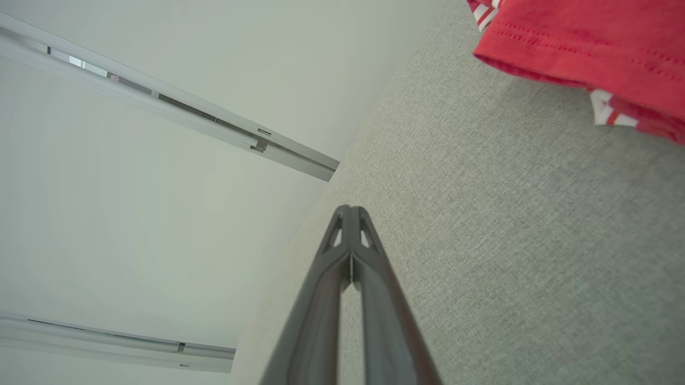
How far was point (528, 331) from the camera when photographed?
0.122 meters

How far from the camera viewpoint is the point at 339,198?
1.207 ft

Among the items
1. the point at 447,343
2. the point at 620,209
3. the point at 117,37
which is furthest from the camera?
the point at 117,37

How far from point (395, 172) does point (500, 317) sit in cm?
15.5

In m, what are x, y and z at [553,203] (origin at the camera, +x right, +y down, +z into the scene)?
(0.106, 0.006, 0.130)

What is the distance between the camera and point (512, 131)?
16.2 cm

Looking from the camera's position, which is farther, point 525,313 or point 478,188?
point 478,188

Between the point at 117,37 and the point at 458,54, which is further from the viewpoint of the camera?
the point at 117,37

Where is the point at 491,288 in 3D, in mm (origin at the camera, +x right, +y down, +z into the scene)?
(82, 53, 143)

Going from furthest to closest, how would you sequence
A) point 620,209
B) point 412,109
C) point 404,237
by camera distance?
point 412,109
point 404,237
point 620,209

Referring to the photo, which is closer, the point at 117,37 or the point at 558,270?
the point at 558,270

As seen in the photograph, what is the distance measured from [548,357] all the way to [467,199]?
0.303 ft

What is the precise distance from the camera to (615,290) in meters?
0.100

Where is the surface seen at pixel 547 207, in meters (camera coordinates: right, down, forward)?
(0.105, 0.008, 0.132)

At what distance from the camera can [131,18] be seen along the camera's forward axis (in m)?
0.434

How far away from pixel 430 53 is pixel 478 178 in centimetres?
18.5

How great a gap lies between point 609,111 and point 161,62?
2.018 feet

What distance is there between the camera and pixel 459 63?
0.765 ft

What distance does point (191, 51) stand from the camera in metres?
0.475

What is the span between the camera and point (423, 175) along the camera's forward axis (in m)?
0.221

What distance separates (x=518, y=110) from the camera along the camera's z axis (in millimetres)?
164

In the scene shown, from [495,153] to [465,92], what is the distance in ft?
0.230

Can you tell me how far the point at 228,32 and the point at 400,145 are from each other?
1.367 ft
